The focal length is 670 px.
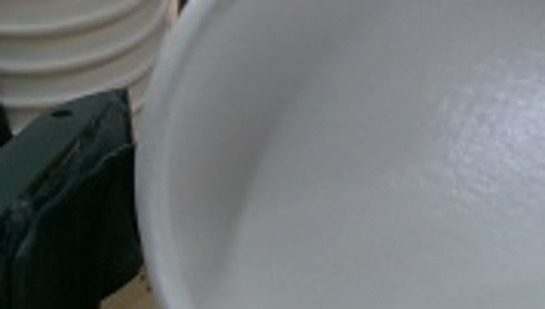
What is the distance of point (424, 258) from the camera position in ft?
0.261

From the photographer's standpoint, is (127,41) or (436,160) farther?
(127,41)

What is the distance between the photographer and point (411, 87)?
0.253 feet

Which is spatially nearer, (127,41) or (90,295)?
(90,295)

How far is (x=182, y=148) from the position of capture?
3.04 inches

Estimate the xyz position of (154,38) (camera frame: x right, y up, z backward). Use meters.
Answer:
(-0.040, 0.040, -0.230)

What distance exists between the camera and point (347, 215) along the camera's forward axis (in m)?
0.080

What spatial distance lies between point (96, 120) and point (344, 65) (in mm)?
35

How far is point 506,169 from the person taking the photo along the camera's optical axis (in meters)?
0.077

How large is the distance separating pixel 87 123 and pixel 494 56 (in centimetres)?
5.2

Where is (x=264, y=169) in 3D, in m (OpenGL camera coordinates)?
(-0.001, -0.002, -0.080)

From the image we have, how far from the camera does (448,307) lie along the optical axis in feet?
0.260

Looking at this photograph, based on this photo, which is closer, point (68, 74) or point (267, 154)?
point (267, 154)

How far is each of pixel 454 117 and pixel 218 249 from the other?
3.2 cm

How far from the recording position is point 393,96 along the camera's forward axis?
0.254ft

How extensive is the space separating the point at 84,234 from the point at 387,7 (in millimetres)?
46

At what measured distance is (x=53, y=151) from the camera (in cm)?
8.3

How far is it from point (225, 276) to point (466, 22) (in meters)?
0.041

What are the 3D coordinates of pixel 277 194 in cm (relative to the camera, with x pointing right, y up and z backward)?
(0.1, -0.5, -8.0)

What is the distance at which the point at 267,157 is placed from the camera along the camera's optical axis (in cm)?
7.9
